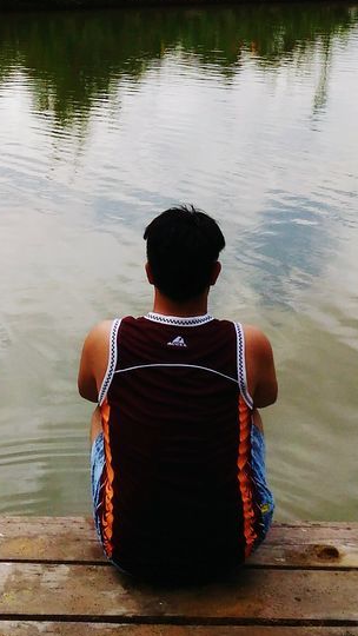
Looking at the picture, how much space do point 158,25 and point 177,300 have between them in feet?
61.6

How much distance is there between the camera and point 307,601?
2.21m

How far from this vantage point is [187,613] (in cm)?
214

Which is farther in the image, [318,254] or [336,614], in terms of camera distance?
[318,254]

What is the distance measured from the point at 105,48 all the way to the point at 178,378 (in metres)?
14.4

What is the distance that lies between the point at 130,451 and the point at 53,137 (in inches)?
274

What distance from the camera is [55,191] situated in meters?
6.97

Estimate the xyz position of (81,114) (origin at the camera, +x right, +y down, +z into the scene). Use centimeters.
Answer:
(-99, -206, 990)

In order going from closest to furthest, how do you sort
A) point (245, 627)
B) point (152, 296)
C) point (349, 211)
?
point (245, 627), point (152, 296), point (349, 211)

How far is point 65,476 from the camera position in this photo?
340 centimetres

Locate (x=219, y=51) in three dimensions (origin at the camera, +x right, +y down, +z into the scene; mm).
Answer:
(674, -4365, 15886)

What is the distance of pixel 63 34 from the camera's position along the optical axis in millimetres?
17785

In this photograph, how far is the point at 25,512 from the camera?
3191mm

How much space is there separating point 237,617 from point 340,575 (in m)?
0.31

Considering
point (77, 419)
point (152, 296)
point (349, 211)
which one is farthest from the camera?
point (349, 211)

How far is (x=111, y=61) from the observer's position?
46.4 ft

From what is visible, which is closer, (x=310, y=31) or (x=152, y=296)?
(x=152, y=296)

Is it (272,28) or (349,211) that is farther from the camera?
(272,28)

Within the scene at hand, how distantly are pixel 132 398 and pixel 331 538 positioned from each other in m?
0.66

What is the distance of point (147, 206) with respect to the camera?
21.6ft

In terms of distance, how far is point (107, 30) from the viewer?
61.5ft

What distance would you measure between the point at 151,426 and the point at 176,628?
40 cm

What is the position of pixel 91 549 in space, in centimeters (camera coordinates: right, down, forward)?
(-20, 52, 236)
